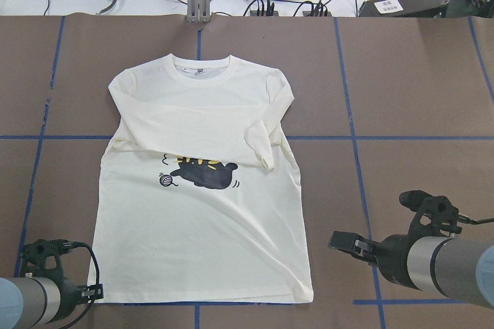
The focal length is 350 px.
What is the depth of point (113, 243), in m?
0.80
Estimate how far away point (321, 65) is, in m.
0.98
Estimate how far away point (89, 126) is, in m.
0.91
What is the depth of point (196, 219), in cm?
82.0
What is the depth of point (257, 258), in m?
0.79
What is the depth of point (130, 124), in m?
0.88
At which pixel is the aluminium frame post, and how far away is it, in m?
(198, 11), 0.991 m
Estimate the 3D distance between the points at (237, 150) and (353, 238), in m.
0.40
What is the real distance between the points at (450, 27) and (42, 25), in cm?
120.0
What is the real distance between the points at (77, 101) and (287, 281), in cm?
69.7
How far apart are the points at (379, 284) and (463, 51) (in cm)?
73.5
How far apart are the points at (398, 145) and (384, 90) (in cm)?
16.4
